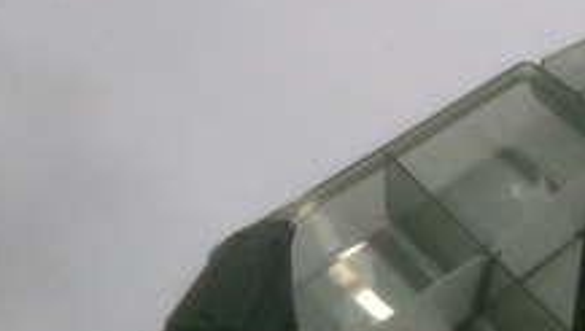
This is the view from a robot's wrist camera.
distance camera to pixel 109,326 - 21 cm
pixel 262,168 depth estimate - 24 cm
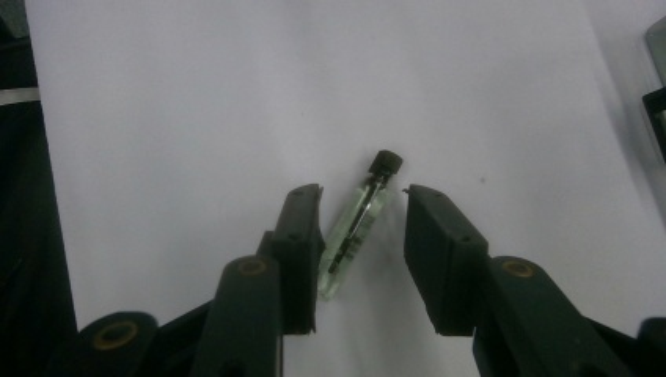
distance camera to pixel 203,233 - 12 cm
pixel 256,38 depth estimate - 12 cm
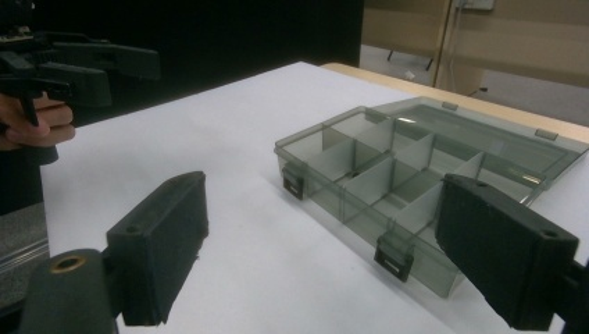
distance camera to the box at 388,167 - 27 cm
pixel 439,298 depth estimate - 20 cm
